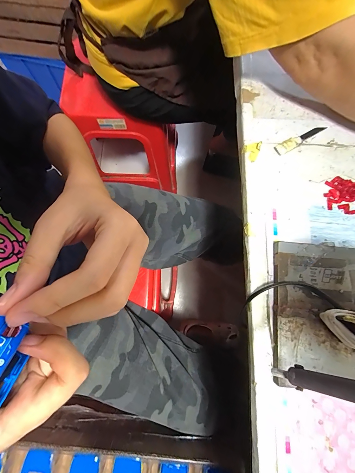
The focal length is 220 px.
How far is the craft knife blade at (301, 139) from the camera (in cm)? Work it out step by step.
Endpoints: (276, 152), (326, 127)
Physical size ≈ 7.5 cm
Apparent size = √((326 − 276)² + (152 − 127)²) = 56 px
Depth = focal length × physical size / apparent size = 220 × 7.5 / 56 = 29.5 cm
